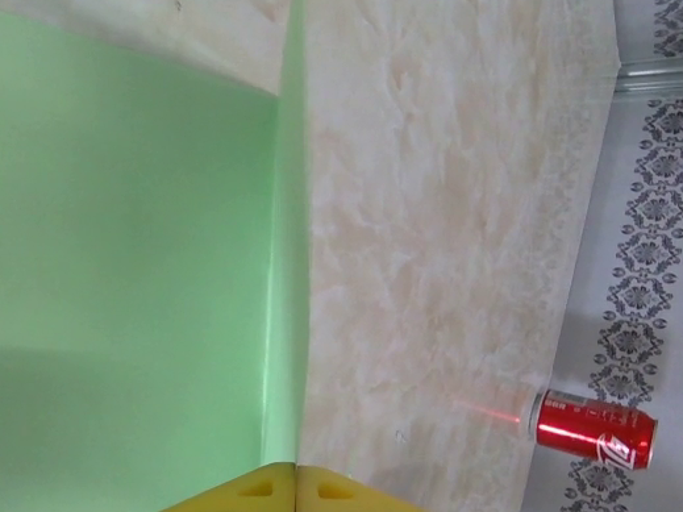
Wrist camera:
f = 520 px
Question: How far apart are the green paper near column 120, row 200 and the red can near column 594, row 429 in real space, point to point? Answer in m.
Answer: 0.575

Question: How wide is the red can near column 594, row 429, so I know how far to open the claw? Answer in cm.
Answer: 6.2

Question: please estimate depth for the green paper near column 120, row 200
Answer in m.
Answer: 0.126

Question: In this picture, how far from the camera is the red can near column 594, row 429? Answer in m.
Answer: 0.543

